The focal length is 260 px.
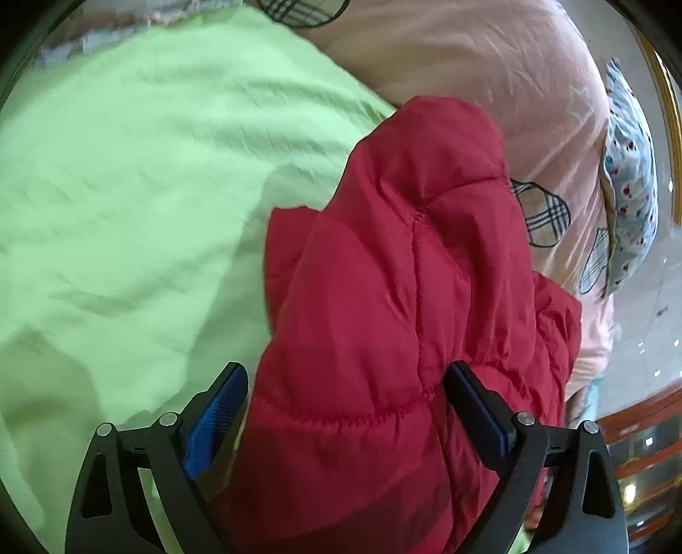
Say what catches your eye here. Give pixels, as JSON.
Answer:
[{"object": "pale pink quilt", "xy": [490, 64]}, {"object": "lime-green sheet", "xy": [141, 179]}, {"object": "red puffer jacket", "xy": [405, 264]}]

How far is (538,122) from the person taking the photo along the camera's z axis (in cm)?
25.1

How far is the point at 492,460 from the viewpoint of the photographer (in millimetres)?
60

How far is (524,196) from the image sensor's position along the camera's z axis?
31.3cm

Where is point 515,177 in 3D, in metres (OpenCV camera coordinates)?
(0.252, -0.151, 0.305)

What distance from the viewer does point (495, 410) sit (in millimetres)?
69

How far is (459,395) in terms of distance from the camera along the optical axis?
9.0 cm

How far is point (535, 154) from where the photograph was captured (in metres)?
0.28

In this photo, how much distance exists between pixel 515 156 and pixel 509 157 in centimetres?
1.2

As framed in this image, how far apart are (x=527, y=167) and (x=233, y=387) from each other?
420mm

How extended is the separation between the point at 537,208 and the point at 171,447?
46.0cm

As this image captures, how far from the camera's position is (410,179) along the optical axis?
0.11 meters

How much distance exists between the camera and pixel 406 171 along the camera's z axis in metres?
0.11

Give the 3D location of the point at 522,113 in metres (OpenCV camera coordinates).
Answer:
(0.257, -0.240, 0.255)

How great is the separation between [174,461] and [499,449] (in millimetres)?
90
